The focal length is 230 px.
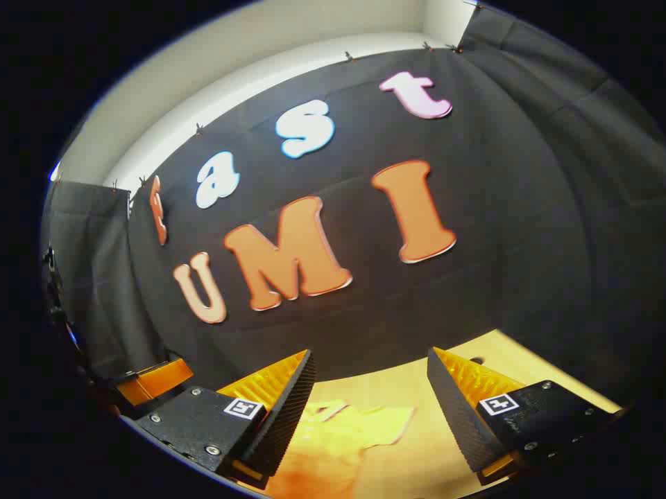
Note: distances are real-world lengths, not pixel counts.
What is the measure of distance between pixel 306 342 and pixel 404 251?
1.512 feet

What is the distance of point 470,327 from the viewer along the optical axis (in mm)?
571

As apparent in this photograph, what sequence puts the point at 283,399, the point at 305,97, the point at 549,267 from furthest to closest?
the point at 305,97 > the point at 549,267 > the point at 283,399

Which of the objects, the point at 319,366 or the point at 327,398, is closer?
the point at 327,398

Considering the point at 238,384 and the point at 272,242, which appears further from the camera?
the point at 272,242

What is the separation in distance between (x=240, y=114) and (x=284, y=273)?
72.2 centimetres

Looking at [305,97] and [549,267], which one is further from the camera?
[305,97]

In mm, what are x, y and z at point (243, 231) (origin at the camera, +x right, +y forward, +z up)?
(-289, 680, 68)

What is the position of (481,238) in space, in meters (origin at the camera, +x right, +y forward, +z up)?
(0.412, 0.527, 0.040)

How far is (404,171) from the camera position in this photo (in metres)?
0.554

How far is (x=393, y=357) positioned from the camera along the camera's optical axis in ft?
2.089

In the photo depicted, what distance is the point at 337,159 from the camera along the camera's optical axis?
59.7 centimetres

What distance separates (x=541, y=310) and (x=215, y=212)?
3.975 ft

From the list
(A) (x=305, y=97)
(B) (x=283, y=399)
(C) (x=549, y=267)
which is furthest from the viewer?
(A) (x=305, y=97)

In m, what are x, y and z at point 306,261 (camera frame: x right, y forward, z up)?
(-0.076, 0.643, -0.039)

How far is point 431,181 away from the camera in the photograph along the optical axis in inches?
21.30

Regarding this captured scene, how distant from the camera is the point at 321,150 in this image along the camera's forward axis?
60.6 cm

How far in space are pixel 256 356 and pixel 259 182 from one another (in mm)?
716

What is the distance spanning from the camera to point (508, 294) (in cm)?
52.6

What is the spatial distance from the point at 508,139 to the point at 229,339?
1.278 m

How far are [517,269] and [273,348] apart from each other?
34.64 inches

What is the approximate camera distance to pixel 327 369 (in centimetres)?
69.3

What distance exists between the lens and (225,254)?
70.5 cm
